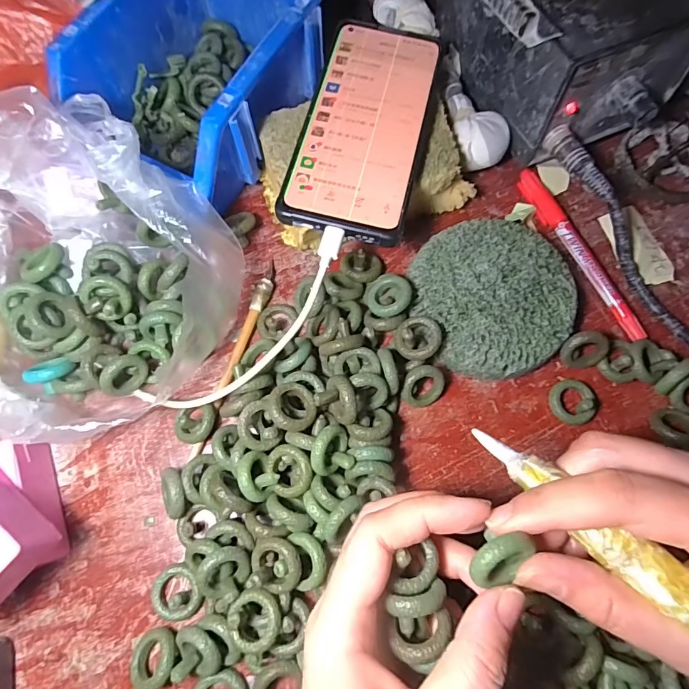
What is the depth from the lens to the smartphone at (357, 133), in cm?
27.6
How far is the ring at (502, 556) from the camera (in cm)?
16.6
